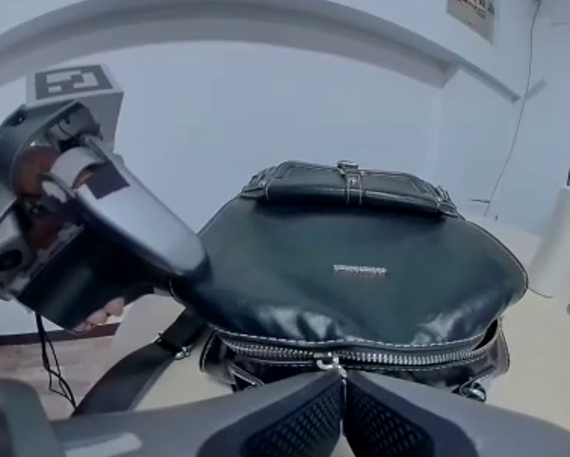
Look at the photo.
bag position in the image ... [360, 270]
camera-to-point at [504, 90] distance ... 35.1 in
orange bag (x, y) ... not in the image
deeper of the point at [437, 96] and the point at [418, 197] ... the point at [437, 96]
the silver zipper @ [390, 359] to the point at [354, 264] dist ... 2.6 in
